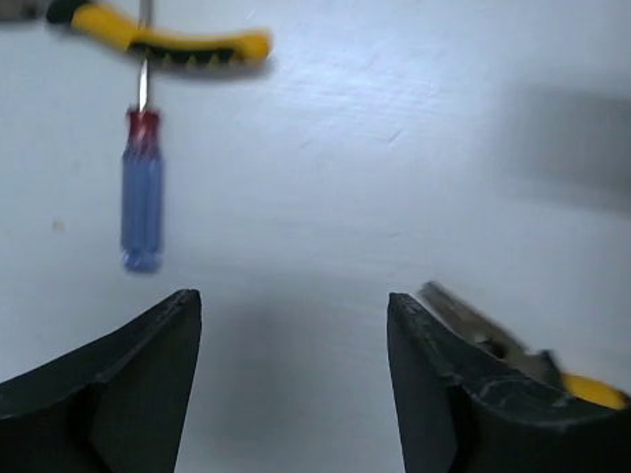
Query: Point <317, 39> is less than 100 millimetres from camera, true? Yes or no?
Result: no
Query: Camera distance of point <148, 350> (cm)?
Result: approx. 10.4 centimetres
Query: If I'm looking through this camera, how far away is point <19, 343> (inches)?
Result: approx. 10.1 inches
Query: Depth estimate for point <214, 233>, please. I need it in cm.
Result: approx. 25.3 centimetres
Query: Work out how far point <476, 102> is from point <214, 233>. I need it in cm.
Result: approx. 13.6 centimetres
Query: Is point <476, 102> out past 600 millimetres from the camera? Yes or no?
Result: no
